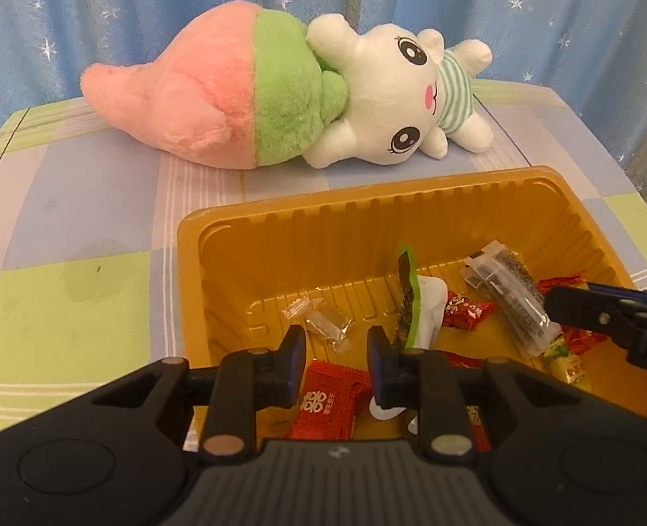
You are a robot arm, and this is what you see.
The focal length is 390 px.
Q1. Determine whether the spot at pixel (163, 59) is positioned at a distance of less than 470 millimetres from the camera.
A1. yes

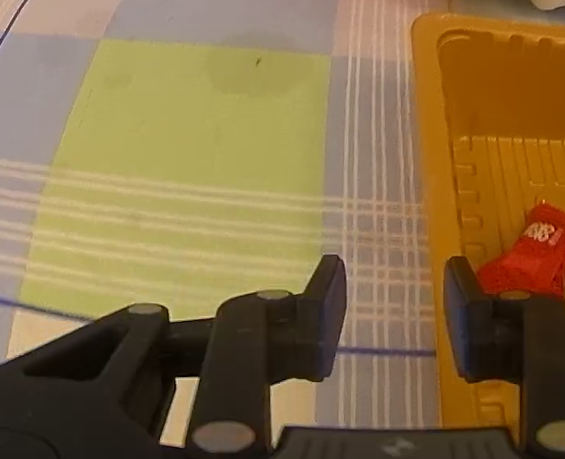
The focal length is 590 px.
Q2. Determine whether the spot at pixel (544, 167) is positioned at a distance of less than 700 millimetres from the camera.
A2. yes

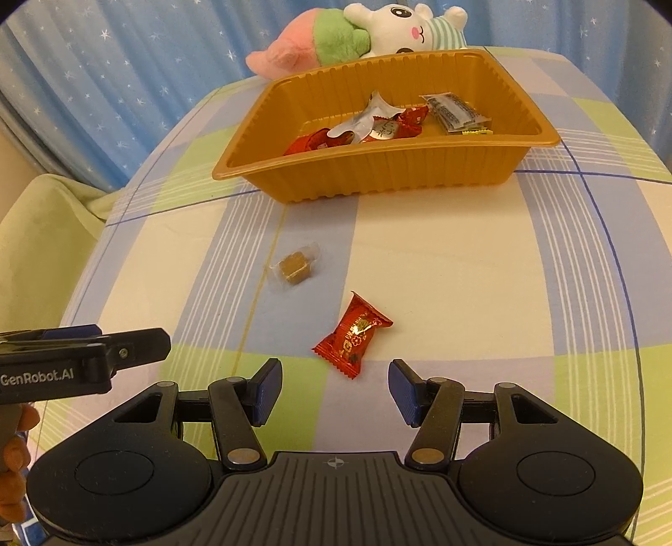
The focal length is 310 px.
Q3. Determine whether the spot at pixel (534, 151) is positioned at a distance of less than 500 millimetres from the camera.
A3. yes

